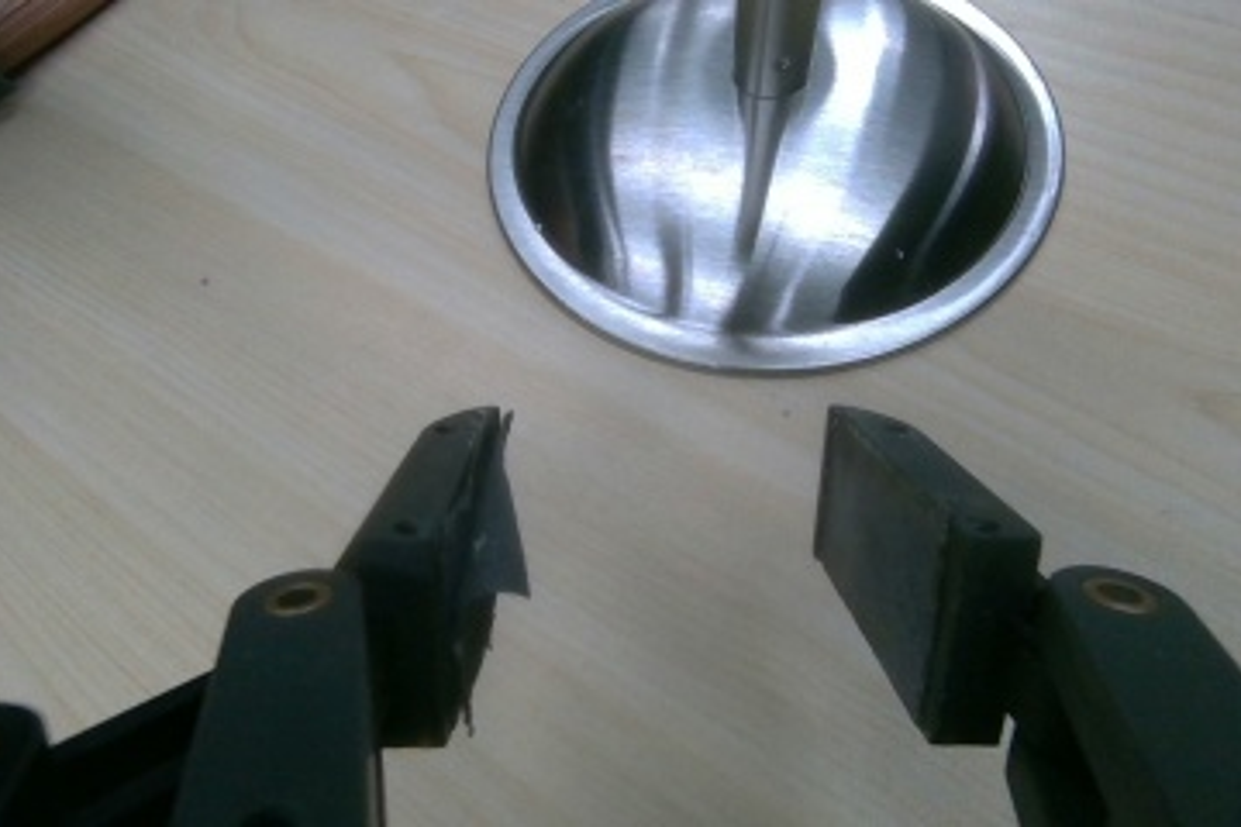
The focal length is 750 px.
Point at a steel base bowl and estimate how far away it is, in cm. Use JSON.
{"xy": [780, 170], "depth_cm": 18.9}
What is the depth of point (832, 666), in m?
0.14
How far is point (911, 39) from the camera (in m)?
0.20
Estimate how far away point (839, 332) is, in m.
0.17
